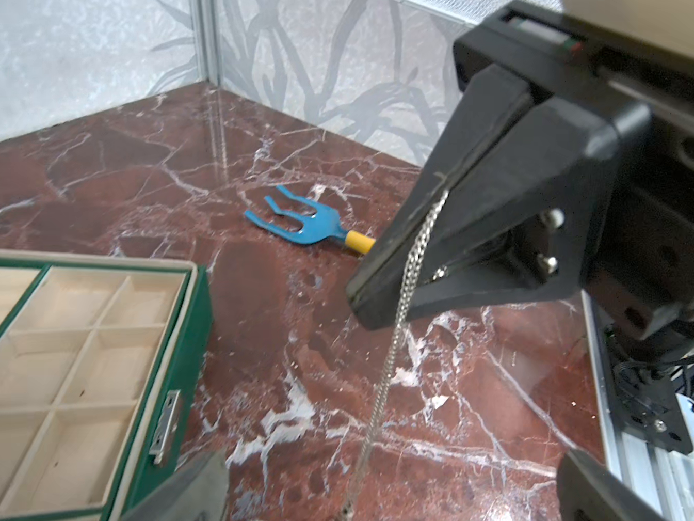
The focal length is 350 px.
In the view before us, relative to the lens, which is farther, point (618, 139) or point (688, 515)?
point (688, 515)

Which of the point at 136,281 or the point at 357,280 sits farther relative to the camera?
the point at 136,281

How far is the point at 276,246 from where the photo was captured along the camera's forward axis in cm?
40.1

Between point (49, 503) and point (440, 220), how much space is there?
0.217 metres

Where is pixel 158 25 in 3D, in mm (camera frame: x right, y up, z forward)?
(-310, 368, 637)

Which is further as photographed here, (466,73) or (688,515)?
(688,515)

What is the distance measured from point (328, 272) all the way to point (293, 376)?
12.2cm

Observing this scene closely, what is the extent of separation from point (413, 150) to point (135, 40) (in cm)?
48.5

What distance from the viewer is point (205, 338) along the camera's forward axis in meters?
0.295

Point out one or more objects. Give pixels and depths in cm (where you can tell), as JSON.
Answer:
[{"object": "silver jewelry chain", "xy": [394, 329]}, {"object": "blue hand fork", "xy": [308, 223], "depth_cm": 42.0}]

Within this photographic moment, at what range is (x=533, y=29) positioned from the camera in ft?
0.342

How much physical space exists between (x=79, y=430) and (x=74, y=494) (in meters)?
0.034

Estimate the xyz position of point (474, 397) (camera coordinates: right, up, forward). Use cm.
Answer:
(11.5, -11.5, 29.4)

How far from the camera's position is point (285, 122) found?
0.634 metres

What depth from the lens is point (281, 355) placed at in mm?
303

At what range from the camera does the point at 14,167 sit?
1.410 feet

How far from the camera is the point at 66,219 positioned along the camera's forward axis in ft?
1.261

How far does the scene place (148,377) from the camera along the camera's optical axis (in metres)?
0.214
